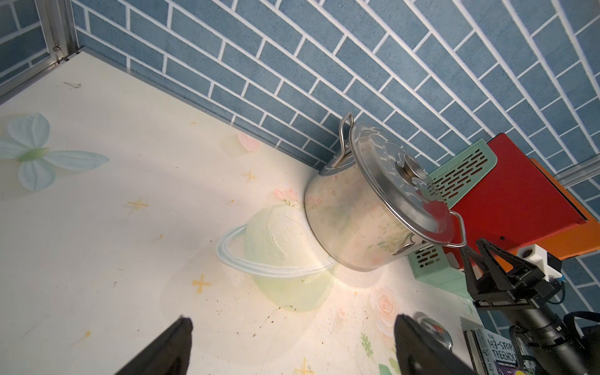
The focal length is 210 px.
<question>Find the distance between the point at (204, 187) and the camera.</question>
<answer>That's 0.362 m.</answer>
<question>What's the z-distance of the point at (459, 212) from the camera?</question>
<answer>About 0.526 m.</answer>
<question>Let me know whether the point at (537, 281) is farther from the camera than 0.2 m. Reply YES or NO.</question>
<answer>YES</answer>
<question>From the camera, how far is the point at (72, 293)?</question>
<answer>Maybe 0.219 m.</answer>
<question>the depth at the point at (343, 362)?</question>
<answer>Close to 0.336 m.</answer>
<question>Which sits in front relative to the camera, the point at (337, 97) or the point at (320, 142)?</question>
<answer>Should be the point at (337, 97).</answer>
